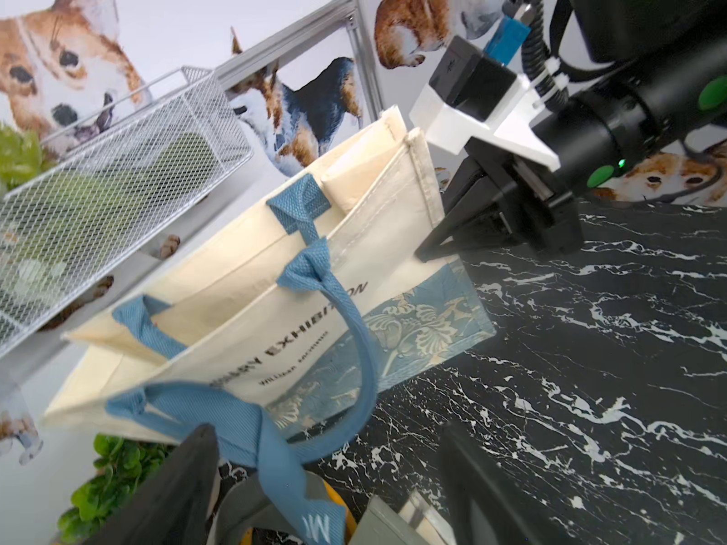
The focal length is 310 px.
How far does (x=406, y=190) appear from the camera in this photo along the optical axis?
0.636ft

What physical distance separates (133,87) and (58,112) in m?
0.098

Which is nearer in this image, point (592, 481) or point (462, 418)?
point (592, 481)

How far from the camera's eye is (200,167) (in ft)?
1.215

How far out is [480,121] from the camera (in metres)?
0.175

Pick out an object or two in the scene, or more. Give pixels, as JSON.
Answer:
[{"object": "blue handle", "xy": [357, 330]}]

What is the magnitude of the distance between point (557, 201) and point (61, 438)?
636mm

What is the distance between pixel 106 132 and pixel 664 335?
2.458 ft

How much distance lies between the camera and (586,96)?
20.8 centimetres

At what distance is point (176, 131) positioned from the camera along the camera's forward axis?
343 mm

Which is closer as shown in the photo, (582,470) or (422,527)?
(422,527)

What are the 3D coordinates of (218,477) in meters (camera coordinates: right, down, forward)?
(-0.224, 0.294, 0.451)

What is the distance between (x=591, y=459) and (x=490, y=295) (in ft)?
0.788

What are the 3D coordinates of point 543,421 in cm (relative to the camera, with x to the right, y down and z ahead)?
(21.6, 17.0, 40.3)

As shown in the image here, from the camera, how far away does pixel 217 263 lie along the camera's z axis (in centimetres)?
21.8

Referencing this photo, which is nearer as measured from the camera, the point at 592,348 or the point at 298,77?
the point at 592,348

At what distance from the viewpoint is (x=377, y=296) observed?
0.276 meters

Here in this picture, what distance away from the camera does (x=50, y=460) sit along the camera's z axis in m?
0.388
